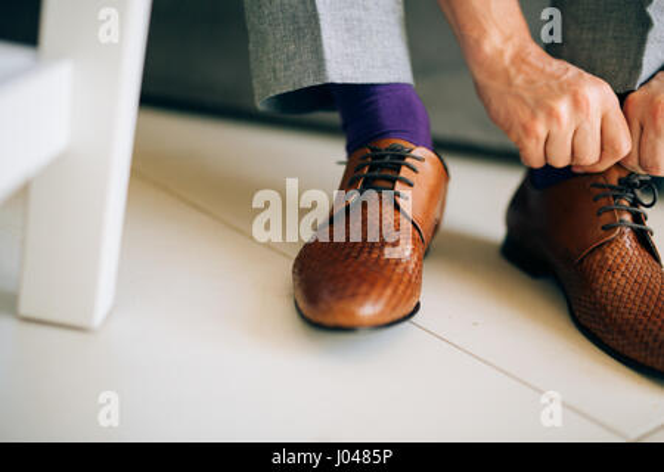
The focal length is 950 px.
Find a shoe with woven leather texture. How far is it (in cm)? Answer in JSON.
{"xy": [366, 255], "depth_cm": 74.2}
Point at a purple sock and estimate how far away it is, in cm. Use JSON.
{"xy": [381, 114], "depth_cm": 82.8}
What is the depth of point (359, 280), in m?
0.72
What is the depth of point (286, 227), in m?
0.91
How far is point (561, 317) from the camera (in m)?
0.81
